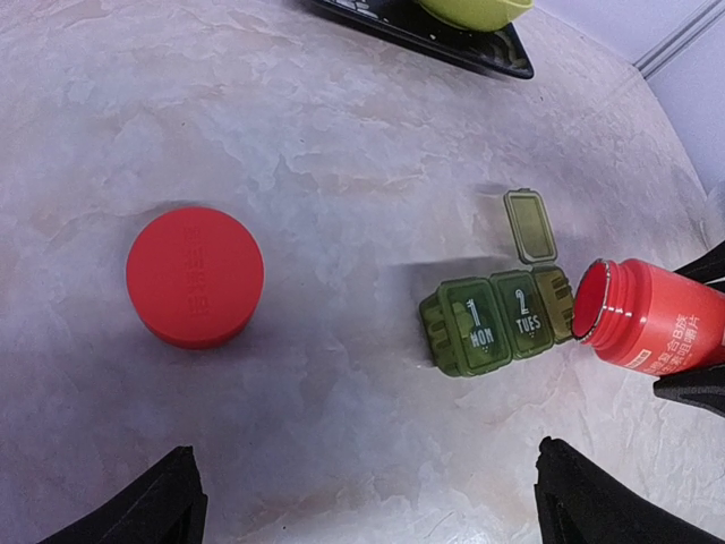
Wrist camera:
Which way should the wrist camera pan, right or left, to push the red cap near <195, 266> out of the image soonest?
right
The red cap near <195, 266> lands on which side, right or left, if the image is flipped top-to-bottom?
left
